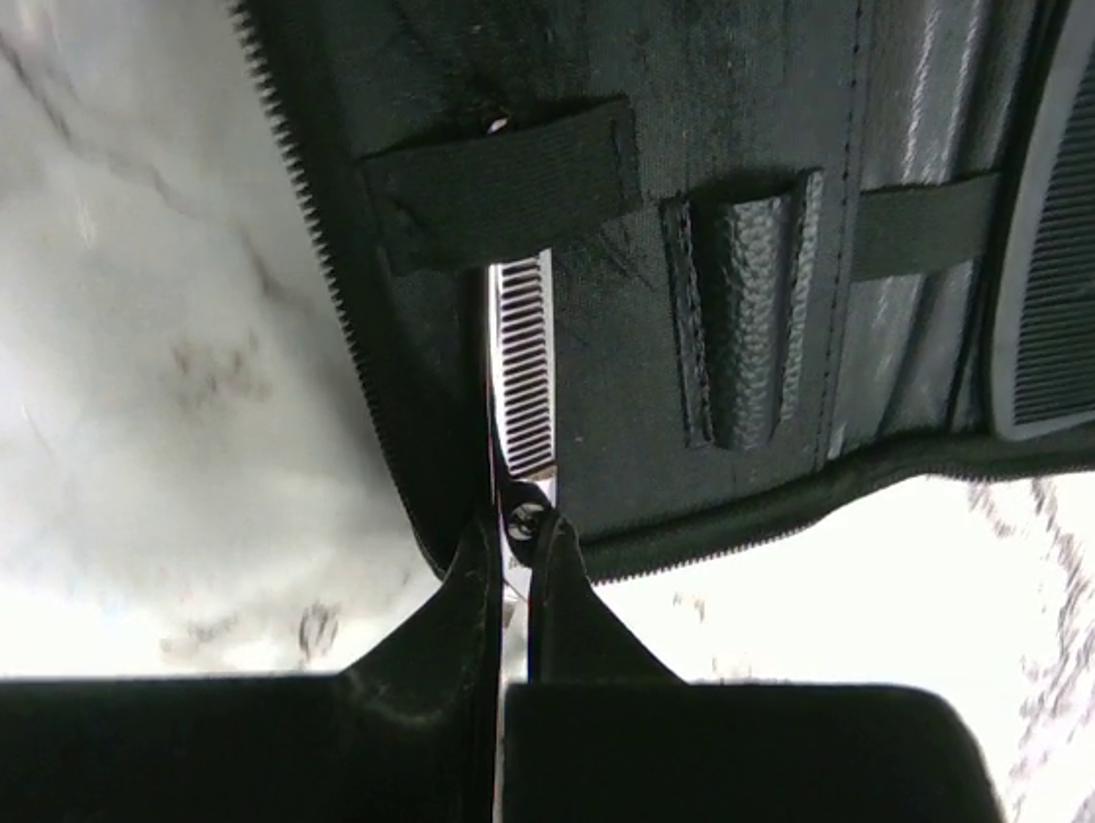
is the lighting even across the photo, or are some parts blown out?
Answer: uneven, the lower right is blown out
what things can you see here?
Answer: a black zip case holding thinning scissors and a dark comb, on a white marbled surface, with black gripper jaws at the bottom.
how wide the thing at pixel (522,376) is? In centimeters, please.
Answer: around 1.1cm
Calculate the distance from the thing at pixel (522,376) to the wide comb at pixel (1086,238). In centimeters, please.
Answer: around 11.9cm
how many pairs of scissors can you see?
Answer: just one
